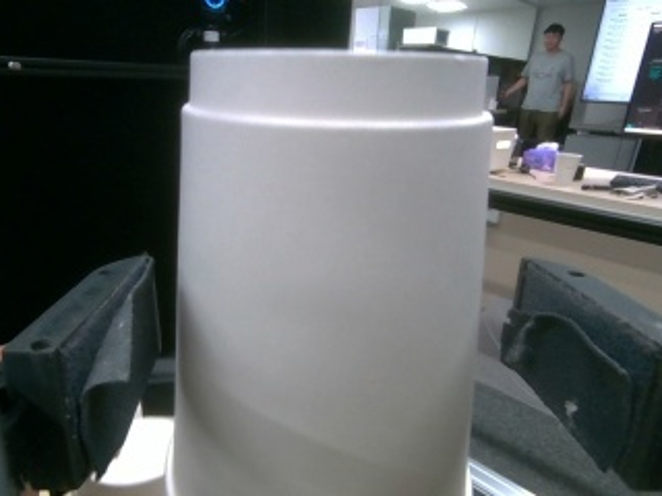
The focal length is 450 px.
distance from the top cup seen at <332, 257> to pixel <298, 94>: 23 millimetres
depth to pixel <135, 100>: 1148 millimetres
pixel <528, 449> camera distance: 1441 millimetres
